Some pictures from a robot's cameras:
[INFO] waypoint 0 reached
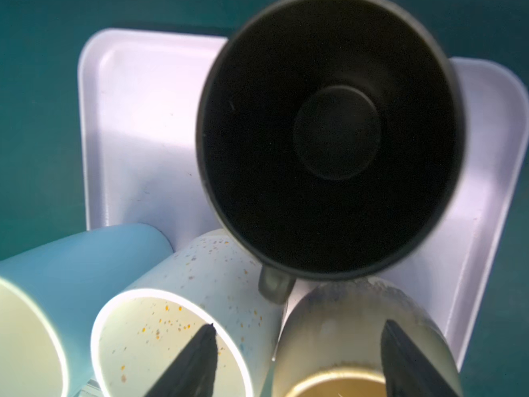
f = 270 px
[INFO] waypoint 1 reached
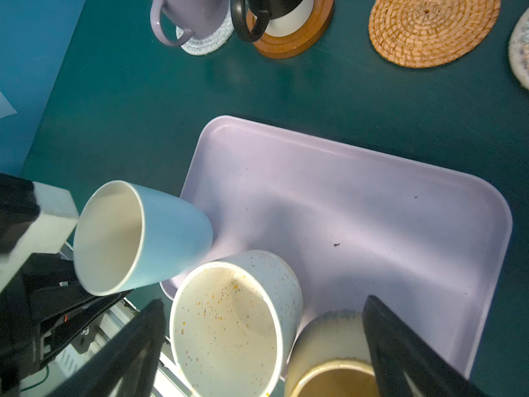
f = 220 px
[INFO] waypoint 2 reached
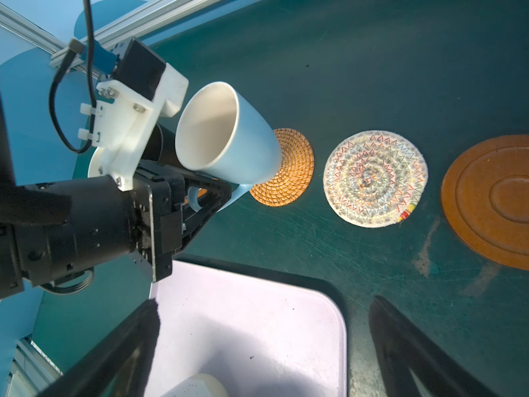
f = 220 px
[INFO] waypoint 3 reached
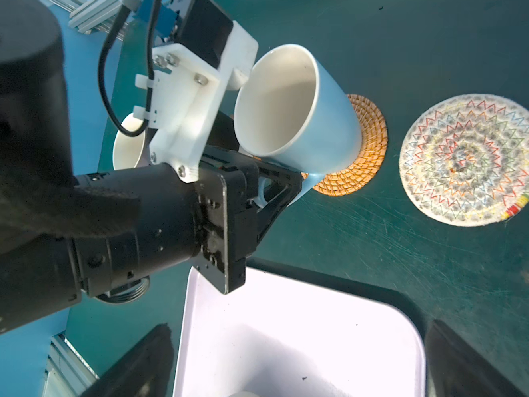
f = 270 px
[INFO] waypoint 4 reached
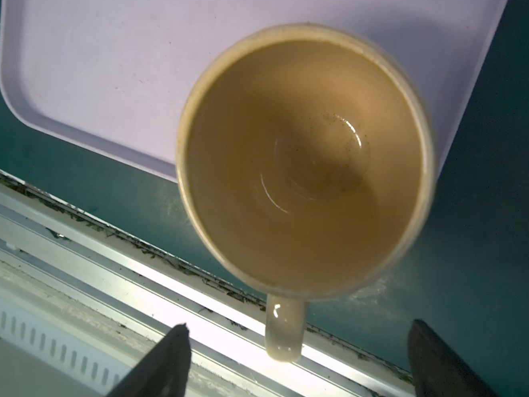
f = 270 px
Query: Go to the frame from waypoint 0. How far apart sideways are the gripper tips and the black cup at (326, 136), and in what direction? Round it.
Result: right by 1in
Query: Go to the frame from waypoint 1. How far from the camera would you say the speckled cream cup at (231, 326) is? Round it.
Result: 9in
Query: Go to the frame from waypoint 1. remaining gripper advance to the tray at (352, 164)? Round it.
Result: 6in
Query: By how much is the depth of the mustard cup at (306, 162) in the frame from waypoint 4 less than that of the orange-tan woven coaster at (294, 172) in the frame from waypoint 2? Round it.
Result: 6in
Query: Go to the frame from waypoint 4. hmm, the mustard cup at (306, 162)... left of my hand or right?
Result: right
